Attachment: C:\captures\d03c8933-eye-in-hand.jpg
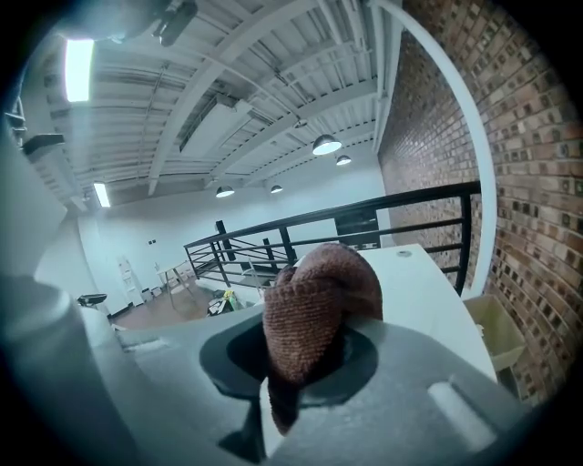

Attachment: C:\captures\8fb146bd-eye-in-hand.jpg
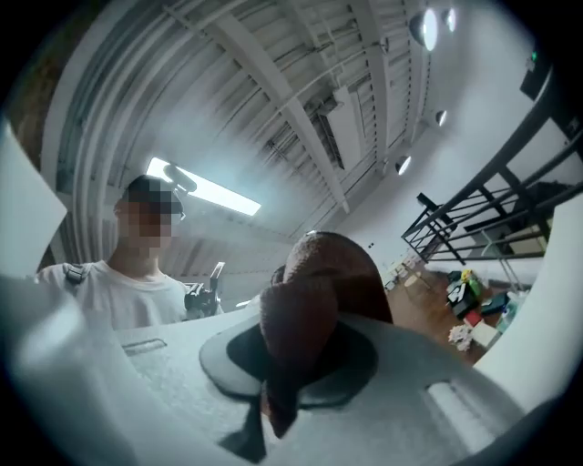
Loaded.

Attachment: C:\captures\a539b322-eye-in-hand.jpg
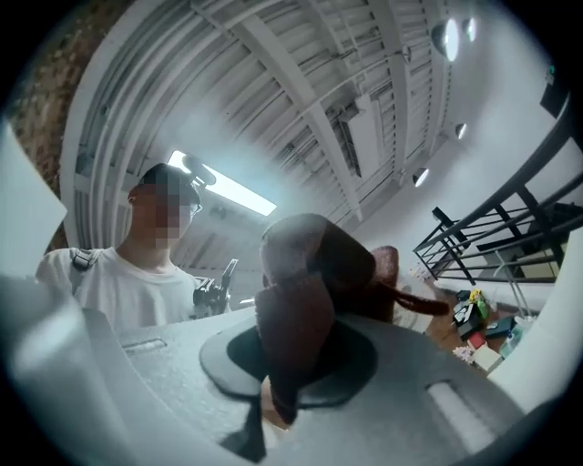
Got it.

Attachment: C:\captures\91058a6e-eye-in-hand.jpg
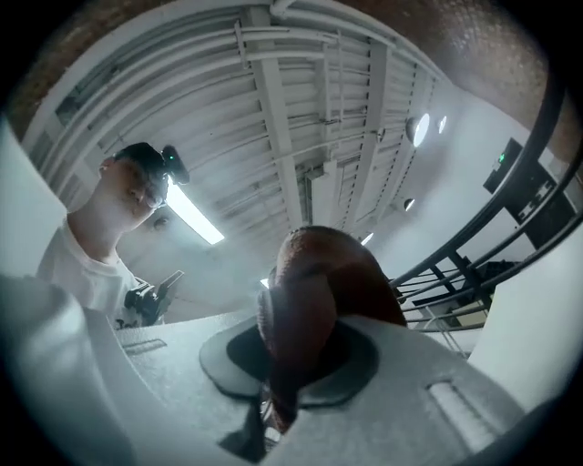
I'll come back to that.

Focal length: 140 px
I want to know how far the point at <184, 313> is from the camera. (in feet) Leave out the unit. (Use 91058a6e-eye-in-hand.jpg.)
9.7
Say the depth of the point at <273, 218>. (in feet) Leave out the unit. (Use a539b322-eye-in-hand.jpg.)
8.9
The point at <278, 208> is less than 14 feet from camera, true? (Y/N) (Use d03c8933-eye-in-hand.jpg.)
N
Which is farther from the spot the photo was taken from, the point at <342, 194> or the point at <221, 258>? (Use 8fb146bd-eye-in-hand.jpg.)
point at <342, 194>
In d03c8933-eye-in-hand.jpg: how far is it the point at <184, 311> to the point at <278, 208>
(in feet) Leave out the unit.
19.5
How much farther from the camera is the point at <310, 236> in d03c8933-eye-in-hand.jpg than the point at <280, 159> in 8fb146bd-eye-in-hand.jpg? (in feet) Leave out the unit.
15.5
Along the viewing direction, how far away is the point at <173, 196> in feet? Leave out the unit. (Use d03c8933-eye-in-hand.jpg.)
10.9
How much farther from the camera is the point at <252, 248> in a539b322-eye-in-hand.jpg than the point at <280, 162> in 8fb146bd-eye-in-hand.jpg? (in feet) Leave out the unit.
3.6
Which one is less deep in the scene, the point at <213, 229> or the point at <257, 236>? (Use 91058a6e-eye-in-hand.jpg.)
point at <213, 229>
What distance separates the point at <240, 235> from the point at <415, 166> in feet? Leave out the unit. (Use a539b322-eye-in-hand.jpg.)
18.8
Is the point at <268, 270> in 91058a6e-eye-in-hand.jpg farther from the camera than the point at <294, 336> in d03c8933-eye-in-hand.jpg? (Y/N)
Y
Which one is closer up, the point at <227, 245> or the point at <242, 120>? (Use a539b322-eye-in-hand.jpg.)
point at <242, 120>
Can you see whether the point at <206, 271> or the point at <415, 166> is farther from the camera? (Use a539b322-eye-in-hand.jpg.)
point at <415, 166>
